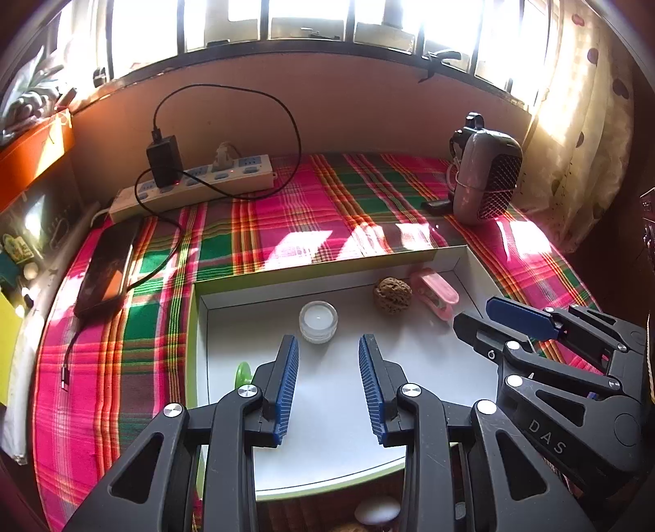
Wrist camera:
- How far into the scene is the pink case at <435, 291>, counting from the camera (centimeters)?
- 18.8 cm
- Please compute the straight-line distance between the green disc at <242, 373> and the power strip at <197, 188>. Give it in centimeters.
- 26.4 cm
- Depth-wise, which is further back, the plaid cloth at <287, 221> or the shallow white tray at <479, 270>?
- the plaid cloth
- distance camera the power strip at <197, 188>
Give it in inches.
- 11.3 in
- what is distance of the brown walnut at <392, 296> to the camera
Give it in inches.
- 7.2 in
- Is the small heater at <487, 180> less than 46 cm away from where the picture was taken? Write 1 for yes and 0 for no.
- 1
